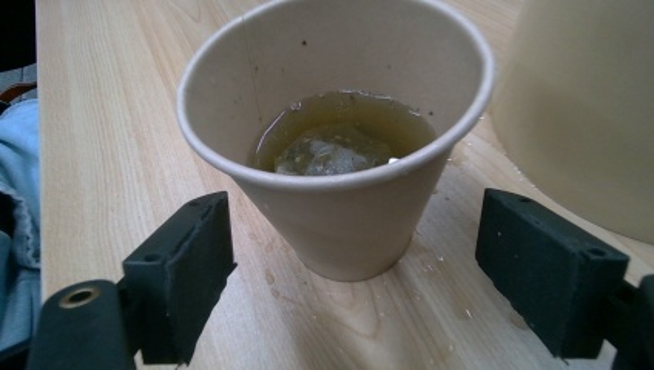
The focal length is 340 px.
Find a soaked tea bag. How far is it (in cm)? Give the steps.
Position in the image: (332, 150)
Edge pixels: (278, 155), (384, 144)
Apparent size = sqrt((384 - 278)^2 + (155 - 144)^2) = 107 px
Actual size: about 3.6 cm
Distance from the camera = focal length * actual size / apparent size = 340 * 3.6 / 107 = 11.4 cm
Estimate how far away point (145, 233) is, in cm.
15.9
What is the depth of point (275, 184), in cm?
6.3
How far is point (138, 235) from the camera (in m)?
0.159
